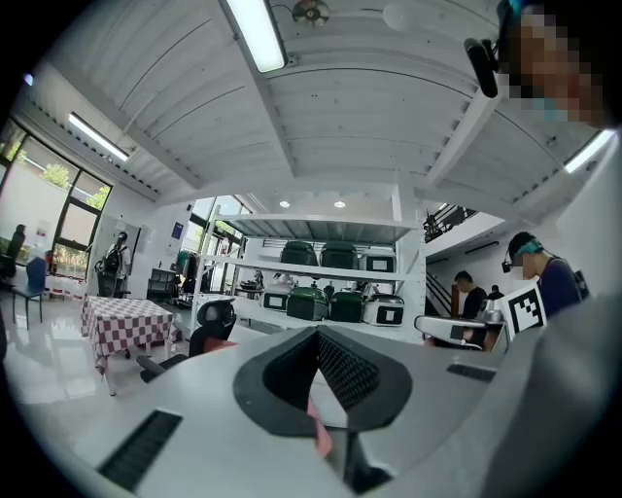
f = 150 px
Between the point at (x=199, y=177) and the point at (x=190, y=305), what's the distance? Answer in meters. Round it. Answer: The distance is about 3.17 m.
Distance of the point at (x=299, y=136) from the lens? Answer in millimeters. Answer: About 1411 mm from the camera.
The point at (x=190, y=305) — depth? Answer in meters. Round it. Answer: Estimated at 3.05 m.
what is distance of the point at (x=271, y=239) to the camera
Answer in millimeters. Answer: The depth is 1830 mm.
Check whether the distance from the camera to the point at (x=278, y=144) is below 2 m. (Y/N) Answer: Y
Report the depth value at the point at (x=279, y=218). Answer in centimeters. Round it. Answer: 120 cm or so.
